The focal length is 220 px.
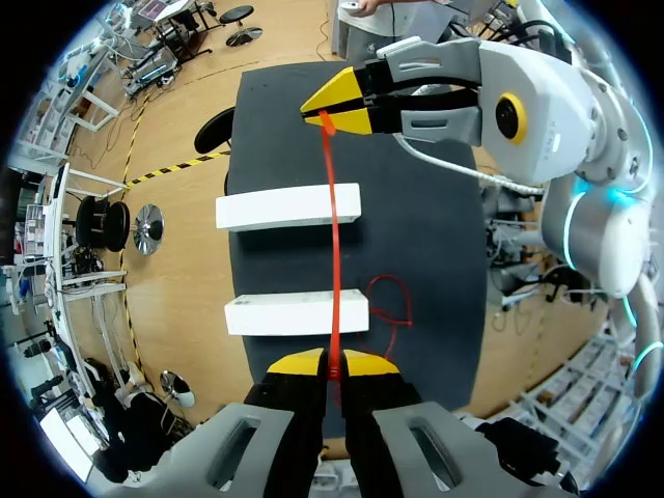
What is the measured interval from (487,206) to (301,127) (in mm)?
1148

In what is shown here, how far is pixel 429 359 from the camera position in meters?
0.53

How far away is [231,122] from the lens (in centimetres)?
62.3

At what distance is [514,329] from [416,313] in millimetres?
1703

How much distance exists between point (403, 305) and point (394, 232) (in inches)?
7.10

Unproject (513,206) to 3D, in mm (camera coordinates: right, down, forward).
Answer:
(1078, -304, 1003)

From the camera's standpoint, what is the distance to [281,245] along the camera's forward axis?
496 mm

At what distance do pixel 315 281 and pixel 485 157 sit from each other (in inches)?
68.56

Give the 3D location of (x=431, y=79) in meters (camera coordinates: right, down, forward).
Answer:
(0.058, -0.110, 0.093)

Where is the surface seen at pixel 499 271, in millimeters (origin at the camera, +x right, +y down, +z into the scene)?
(966, 88, 1046)

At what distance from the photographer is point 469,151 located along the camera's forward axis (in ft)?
1.71

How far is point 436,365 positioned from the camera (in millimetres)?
533

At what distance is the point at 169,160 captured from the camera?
1.17 metres

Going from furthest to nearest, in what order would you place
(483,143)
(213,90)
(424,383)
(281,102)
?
(213,90)
(424,383)
(281,102)
(483,143)

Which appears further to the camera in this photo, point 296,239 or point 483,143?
point 296,239

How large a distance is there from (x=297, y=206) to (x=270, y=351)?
361mm

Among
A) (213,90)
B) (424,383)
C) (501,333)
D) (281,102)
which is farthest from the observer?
(501,333)

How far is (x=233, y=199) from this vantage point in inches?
14.83

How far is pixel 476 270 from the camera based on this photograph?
531 mm

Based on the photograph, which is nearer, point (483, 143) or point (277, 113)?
point (483, 143)

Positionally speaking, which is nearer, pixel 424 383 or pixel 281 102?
pixel 281 102

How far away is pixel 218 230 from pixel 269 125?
0.95 metres

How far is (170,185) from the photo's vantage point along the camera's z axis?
1185mm
